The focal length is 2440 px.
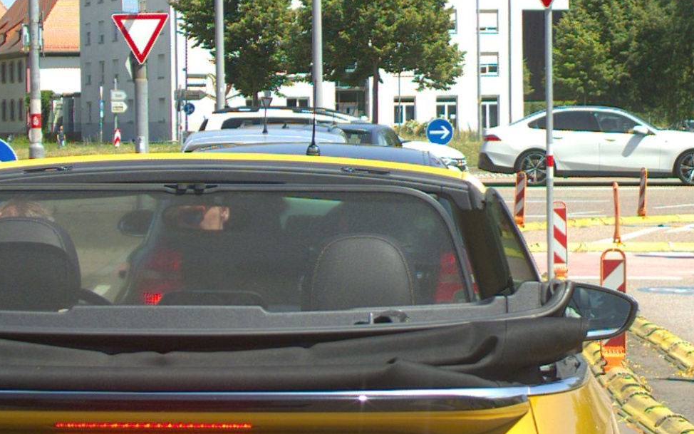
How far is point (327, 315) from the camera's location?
15.2 feet

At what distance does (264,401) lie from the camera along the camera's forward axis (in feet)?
12.0

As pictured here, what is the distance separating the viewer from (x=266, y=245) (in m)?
4.64

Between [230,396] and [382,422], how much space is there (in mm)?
233

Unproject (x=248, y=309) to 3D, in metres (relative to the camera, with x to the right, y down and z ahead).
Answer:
(-0.19, 0.17, 4.63)

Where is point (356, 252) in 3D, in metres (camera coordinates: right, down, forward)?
(0.02, 0.07, 4.63)

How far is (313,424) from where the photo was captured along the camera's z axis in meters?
3.61

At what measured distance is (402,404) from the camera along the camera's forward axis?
3644 mm

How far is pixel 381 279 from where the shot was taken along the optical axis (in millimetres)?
4625

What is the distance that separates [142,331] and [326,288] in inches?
14.0

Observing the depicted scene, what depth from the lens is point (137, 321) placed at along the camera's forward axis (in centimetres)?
463

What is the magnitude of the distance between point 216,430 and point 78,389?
0.94 ft

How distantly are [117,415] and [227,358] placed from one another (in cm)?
26

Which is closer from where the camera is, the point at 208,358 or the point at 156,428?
the point at 156,428

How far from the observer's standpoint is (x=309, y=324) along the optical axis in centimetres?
463

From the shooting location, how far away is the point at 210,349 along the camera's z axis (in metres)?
3.80

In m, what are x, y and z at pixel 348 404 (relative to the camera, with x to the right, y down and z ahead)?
(0.00, 0.28, 3.67)

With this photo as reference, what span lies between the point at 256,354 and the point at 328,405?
0.18m

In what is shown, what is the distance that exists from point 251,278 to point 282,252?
0.29 feet
